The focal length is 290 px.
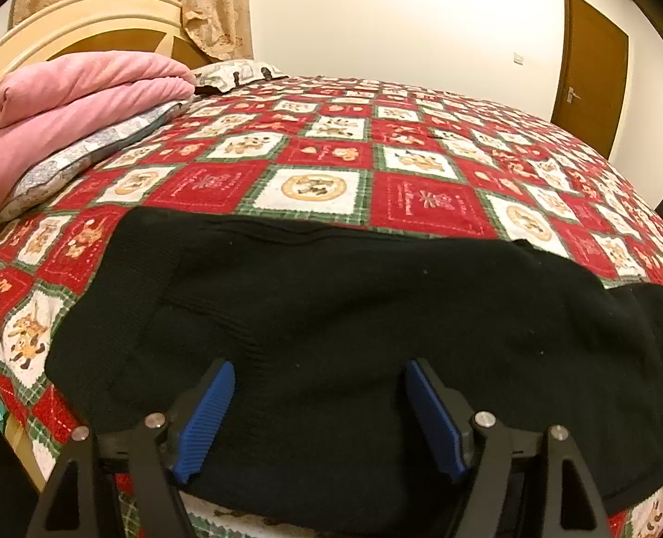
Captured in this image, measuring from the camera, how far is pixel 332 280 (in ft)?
0.401

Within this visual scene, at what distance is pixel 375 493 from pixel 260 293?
9.3 cm

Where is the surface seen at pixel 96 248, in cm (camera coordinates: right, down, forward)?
(-18.6, -2.1, 16.8)

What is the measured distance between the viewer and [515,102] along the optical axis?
5.419ft

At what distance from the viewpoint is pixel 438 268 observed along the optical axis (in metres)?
0.125

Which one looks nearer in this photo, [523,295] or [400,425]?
[400,425]

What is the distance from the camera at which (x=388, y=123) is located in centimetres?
40.9

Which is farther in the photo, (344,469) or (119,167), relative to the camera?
(119,167)

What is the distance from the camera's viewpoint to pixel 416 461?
0.078 m

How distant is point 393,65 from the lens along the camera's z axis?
5.336ft

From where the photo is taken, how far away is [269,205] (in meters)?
0.199

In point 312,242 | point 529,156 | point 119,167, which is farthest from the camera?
point 529,156

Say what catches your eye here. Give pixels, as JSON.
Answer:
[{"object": "folded pink blanket", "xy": [71, 107]}, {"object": "brown door", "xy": [591, 75]}]

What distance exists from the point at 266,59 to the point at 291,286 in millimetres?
2171

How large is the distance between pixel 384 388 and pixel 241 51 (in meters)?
1.797

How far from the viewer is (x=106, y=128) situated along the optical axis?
1.087 ft

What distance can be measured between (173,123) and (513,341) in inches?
25.35

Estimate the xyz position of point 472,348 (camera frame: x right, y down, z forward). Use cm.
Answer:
(6.1, 3.3, 10.9)
